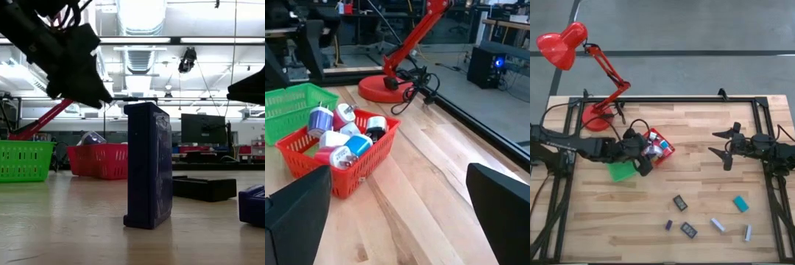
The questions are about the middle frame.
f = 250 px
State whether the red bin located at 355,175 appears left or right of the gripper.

Left!

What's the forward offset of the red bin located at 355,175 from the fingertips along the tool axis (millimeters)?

171 mm ahead.

